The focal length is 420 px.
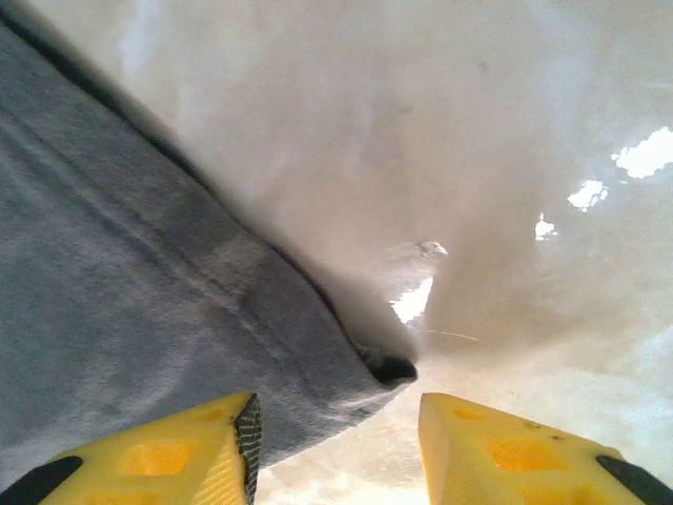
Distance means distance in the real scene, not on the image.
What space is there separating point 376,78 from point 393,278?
42 millimetres

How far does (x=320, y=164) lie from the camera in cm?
8.3

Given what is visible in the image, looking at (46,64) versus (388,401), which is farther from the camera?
(388,401)

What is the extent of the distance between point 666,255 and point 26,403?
18.8cm

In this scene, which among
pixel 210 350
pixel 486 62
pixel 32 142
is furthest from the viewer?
pixel 210 350

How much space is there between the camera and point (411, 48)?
0.229 ft

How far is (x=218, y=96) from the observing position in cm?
8.0

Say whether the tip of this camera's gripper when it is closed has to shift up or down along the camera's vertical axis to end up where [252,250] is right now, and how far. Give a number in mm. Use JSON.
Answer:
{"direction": "up", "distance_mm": 37}

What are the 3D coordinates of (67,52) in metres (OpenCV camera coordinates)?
(-0.053, -0.041, 0.081)

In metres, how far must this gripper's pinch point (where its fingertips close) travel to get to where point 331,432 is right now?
0.03

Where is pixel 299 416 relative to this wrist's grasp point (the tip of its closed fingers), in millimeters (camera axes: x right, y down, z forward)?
(-11, 10, 24)

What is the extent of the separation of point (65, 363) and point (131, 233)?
0.205ft

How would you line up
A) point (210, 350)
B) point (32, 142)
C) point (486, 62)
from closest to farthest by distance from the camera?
point (486, 62) < point (32, 142) < point (210, 350)

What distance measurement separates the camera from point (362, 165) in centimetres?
8.2

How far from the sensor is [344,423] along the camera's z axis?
0.12 m

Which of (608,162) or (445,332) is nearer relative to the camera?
(608,162)

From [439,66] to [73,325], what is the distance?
0.12 meters

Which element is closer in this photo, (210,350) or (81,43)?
(81,43)

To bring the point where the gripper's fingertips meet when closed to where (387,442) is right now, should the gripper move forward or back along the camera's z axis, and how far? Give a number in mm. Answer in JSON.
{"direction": "forward", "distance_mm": 29}

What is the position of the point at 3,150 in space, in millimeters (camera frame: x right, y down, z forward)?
(-77, -24, 94)

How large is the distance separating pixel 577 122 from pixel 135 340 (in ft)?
0.40

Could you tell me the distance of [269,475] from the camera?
0.14m

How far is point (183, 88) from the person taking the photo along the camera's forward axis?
0.08 m

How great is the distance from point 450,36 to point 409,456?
0.363 ft

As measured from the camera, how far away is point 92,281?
110 millimetres

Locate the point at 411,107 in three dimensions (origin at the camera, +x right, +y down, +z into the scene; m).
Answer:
(0.014, -0.027, 0.075)

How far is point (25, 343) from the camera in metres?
0.13
